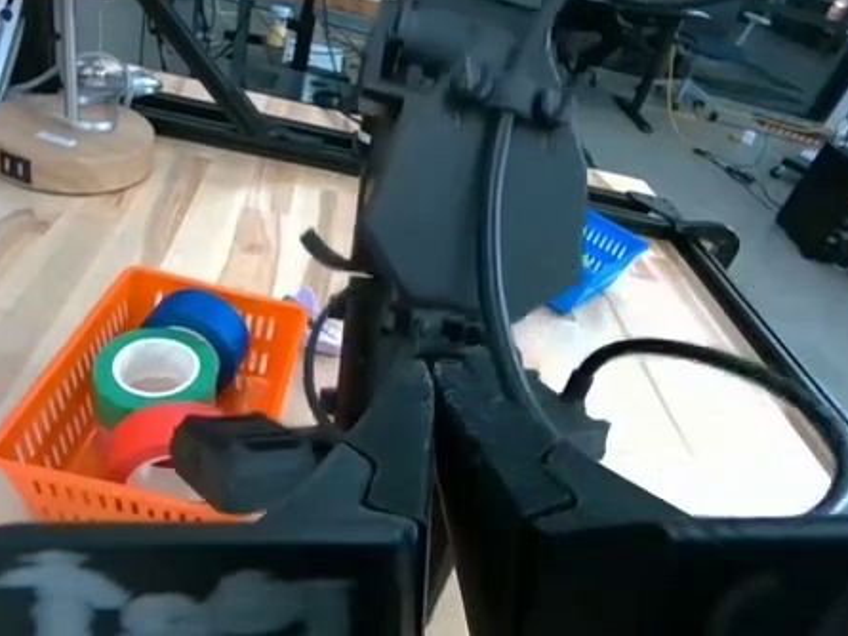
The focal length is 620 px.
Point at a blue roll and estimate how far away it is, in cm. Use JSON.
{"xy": [191, 309], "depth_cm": 35.0}
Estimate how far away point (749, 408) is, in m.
0.503
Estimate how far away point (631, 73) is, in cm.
452.5
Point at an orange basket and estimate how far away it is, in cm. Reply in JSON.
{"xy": [42, 452], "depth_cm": 28.9}
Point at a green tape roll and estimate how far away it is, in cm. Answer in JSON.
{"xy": [157, 362], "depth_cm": 32.5}
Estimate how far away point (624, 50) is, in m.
4.370
